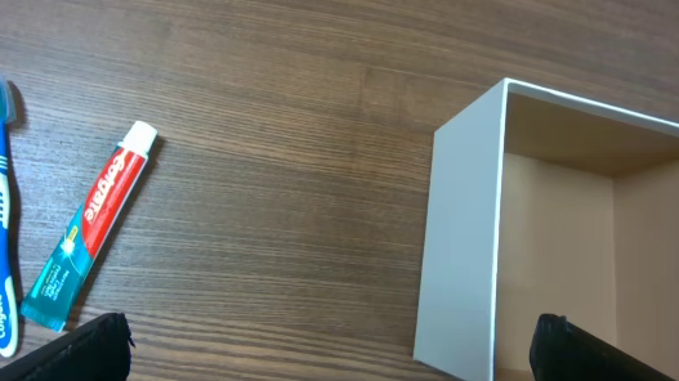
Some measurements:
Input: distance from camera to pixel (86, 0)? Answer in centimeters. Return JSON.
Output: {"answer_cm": 32.0}
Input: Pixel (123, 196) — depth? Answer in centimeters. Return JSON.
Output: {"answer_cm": 27.7}
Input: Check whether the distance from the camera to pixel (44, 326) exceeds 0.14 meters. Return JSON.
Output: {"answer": true}
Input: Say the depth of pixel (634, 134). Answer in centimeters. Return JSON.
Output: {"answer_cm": 30.4}
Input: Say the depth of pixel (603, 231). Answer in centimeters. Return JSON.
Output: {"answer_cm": 37.6}
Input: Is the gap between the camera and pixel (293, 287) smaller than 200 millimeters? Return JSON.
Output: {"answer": false}
